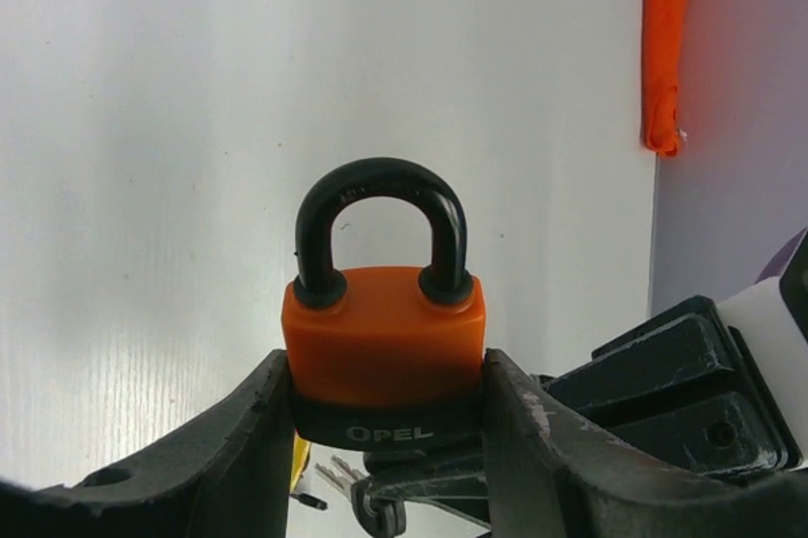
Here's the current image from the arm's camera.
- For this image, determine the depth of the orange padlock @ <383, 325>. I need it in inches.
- Around 4.7 inches.
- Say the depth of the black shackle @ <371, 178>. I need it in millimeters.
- It's roughly 104 millimeters from the lens.
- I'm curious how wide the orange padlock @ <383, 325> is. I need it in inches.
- I'd put it at 1.7 inches.
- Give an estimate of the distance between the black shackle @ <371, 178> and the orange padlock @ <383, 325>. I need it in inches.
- I'd say 1.3 inches.
